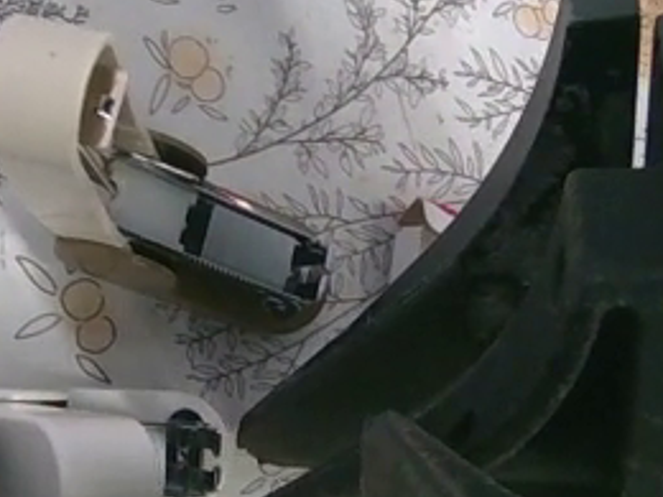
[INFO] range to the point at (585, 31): 154 mm
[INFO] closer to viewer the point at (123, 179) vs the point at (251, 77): the point at (123, 179)
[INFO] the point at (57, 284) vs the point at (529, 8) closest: the point at (57, 284)
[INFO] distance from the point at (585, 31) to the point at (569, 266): 53 mm
